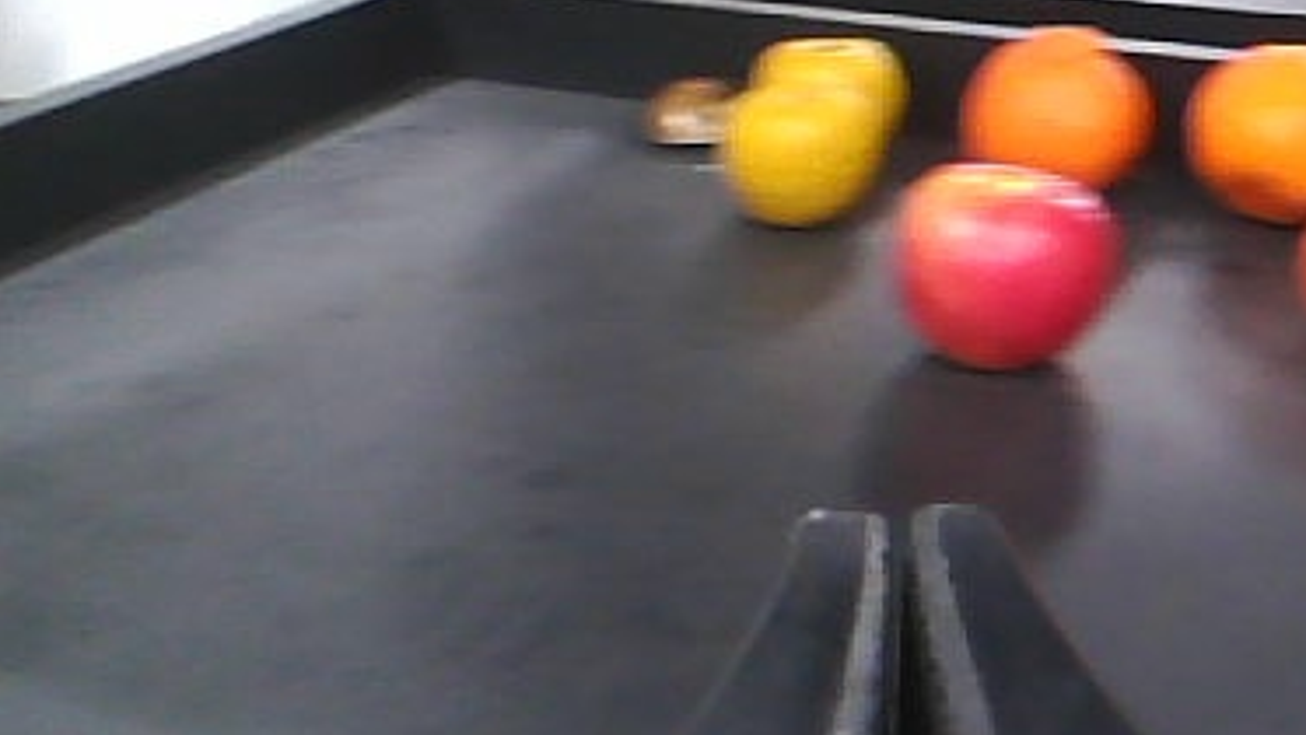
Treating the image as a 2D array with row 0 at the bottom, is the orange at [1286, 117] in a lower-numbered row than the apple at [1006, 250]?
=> No.
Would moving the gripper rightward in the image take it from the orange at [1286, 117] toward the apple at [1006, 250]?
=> No.
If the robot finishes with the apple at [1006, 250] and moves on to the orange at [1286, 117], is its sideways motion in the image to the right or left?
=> Right.
